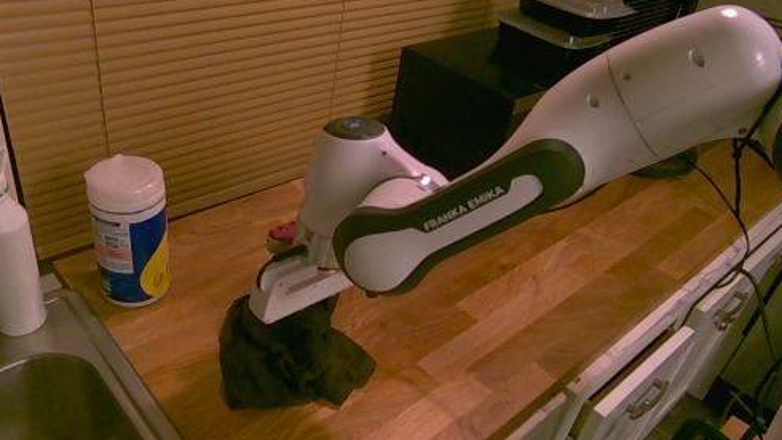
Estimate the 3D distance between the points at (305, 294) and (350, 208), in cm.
14.6
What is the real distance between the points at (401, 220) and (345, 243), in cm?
6.6
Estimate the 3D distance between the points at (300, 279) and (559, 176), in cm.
35.1
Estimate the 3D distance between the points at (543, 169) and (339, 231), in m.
0.213
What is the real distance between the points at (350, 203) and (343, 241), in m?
0.088
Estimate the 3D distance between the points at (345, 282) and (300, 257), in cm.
10.3
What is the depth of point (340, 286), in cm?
85.4
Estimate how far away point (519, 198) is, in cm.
56.5
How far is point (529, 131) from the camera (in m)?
0.567
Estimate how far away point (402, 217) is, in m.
0.613
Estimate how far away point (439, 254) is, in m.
0.611
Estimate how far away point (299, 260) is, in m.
0.784
